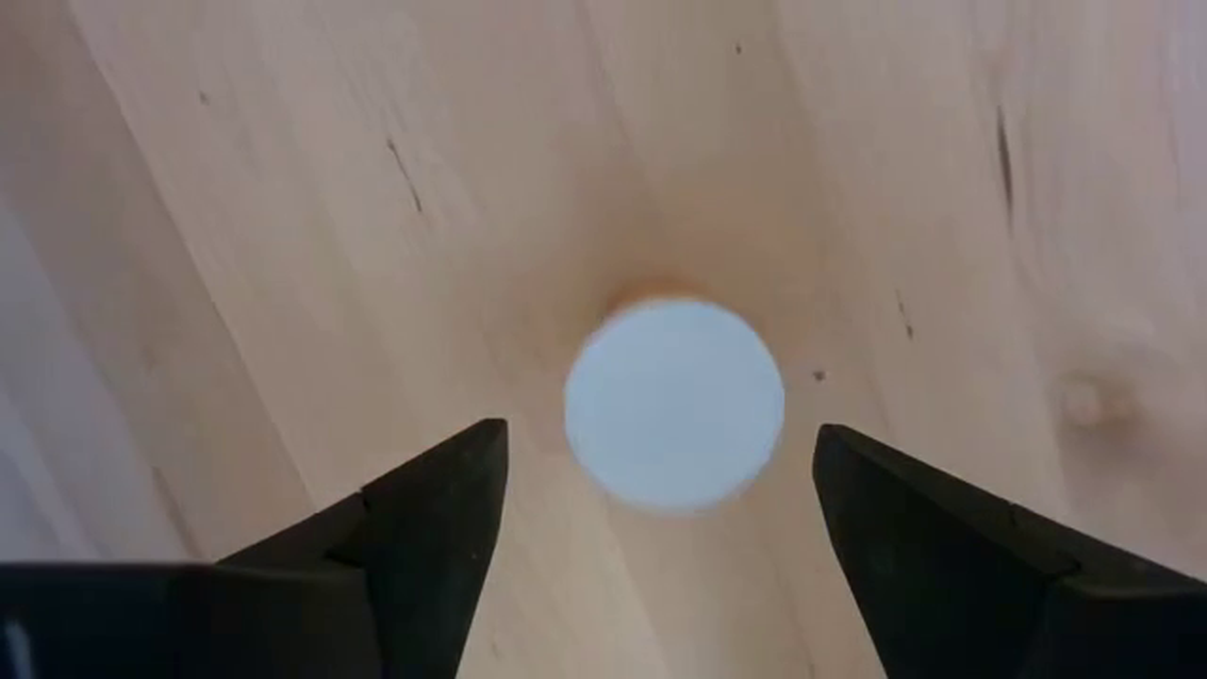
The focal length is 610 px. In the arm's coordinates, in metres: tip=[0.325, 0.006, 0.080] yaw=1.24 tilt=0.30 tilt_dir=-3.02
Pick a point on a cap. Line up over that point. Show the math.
Cap: pixel (674, 400)
Going straight down, the gripper lands at: (667, 439)
Offset right in the picture ≈ 0.002 m
Offset up in the picture ≈ 0.008 m
Picture right, in the arm's axes = (cos(yaw), sin(yaw)) = (cos(1.24), sin(1.24)) = (0.325, 0.946)
Picture up, in the arm's axes = (-sin(yaw), cos(yaw)) = (-0.946, 0.325)
Move = offset right × picture right + offset up × picture up = 0.002 × (0.325, 0.946) + 0.008 × (-0.946, 0.325) = (-0.007, 0.004) m
Target = tip + move = (0.325, 0.006) + (-0.007, 0.004) = (0.318, 0.010) m
Length of the move = √((-0.007)² + 0.004²) = 0.008 m
Lined up before moving (within 0.02 m)? 0.008 < 0.02, so yes
